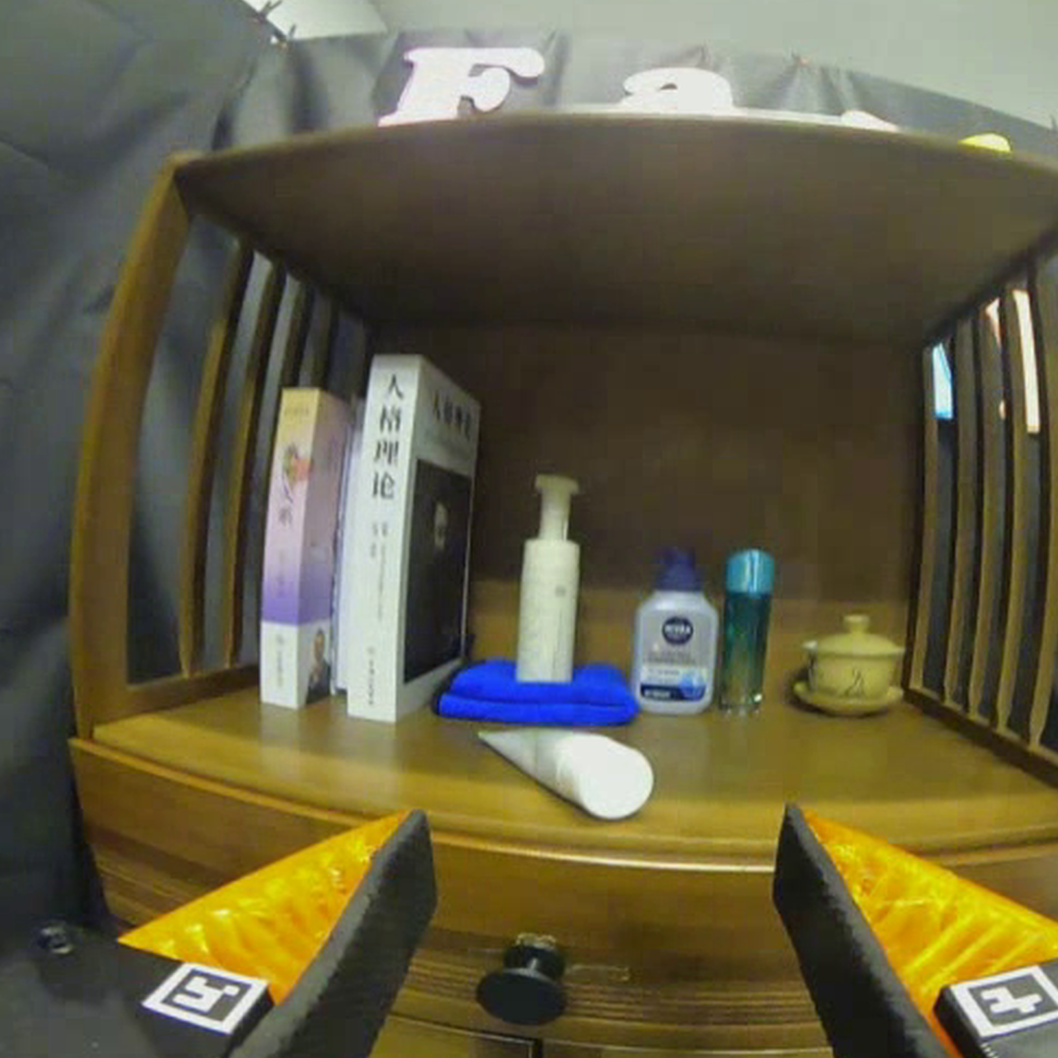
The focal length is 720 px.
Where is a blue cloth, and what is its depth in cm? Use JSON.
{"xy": [486, 694], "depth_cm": 46.7}
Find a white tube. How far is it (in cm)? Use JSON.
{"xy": [593, 770], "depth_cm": 29.5}
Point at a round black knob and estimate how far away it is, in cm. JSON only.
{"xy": [525, 995], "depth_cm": 22.8}
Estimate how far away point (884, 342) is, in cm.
60.1
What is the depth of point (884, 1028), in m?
0.069
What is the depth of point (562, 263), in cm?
48.9
